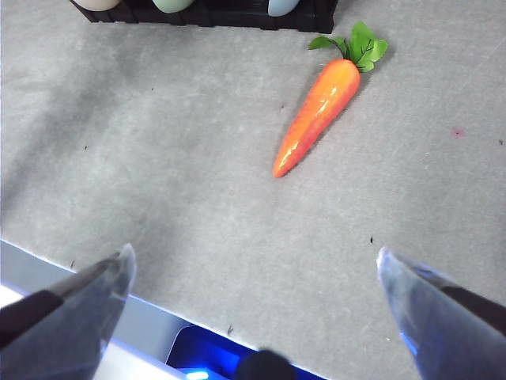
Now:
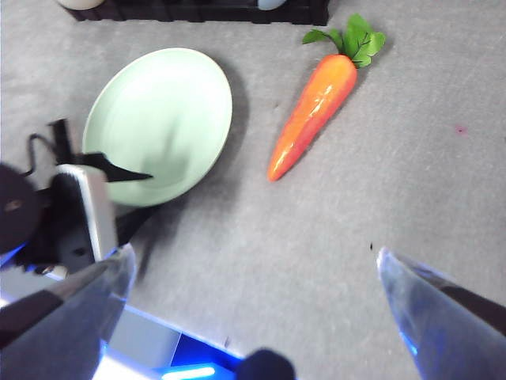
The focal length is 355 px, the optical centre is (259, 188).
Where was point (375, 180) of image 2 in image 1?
[376, 178]
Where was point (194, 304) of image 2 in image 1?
[199, 293]
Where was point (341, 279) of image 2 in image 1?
[342, 271]
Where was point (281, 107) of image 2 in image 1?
[286, 108]
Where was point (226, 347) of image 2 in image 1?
[229, 334]
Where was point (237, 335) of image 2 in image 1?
[240, 322]
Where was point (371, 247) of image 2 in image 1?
[371, 240]
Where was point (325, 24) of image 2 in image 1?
[330, 32]
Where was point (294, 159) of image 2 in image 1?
[299, 157]
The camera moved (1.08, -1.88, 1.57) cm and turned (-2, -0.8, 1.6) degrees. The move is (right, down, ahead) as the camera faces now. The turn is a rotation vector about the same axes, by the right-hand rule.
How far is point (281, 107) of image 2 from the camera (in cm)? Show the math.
Match in image 1: (286, 108)
Lens distortion: small
With the camera's turn undone = (286, 108) rotated by (2, 0.8, -1.6) degrees = (289, 94)
Parallax in y = 94 - 107 = -13 px
Pixels from centre = 94 - 188 = -94 px
Depth = (focal length * move down - pixels from centre * move ahead) / parallax = (355 * (-1.88) - (-94) * 1.57) / (-13) = (-667.4 - (-147.58)) / (-13) = -519.82 / (-13) = 40.0 cm
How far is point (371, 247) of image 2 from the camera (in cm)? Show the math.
Match in image 1: (371, 240)
Lens distortion: small
With the camera's turn undone = (371, 240) rotated by (2, 0.8, -1.6) degrees = (377, 224)
Parallax in y = 224 - 247 = -23 px
Pixels from centre = 224 - 188 = 36 px
Depth = (focal length * move down - pixels from centre * move ahead) / parallax = (355 * (-1.88) - 36 * 1.57) / (-23) = (-667.4 - 56.52) / (-23) = -723.92 / (-23) = 31.5 cm
